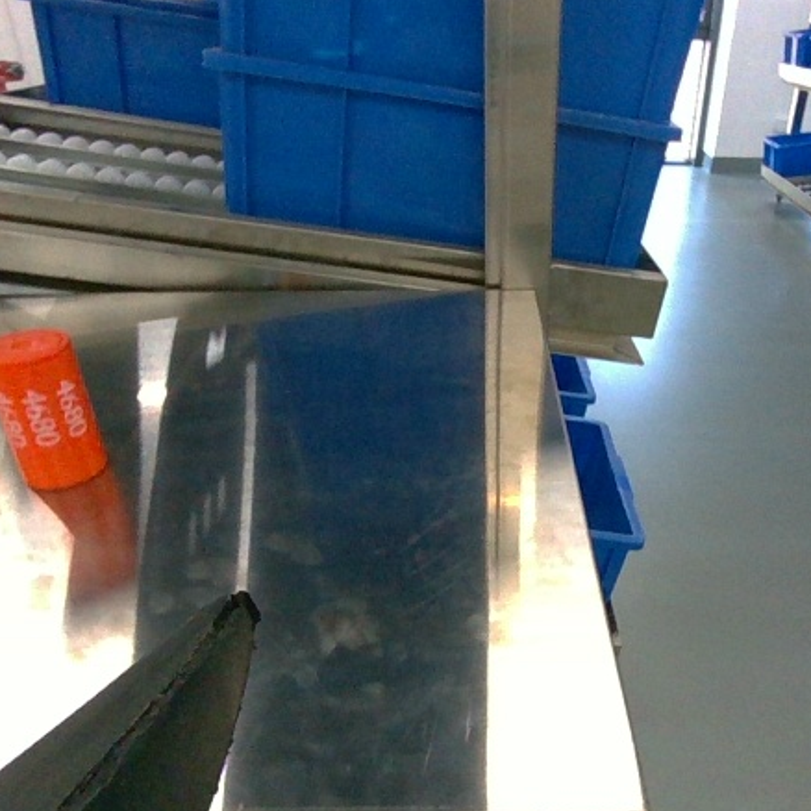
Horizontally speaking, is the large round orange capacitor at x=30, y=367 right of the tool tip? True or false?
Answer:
False
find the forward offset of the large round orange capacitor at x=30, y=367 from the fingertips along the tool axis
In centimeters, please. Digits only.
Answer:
28.8
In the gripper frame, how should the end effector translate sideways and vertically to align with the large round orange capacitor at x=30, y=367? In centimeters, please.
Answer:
25.9 to the left; 9.3 down
